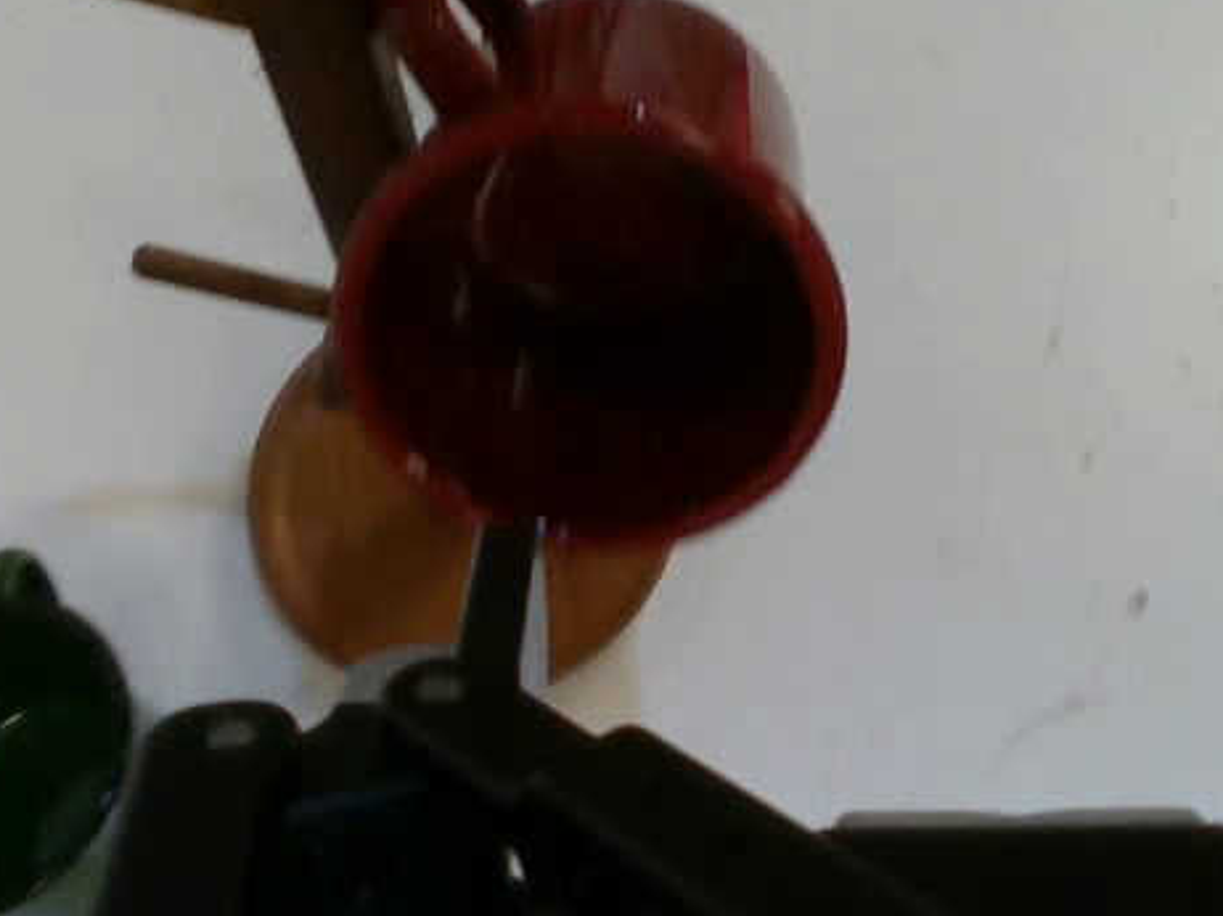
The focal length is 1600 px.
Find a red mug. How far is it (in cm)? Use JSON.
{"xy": [588, 303], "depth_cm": 39.2}
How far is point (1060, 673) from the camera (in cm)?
51.7
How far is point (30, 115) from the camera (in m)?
0.660
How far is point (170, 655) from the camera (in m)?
0.540
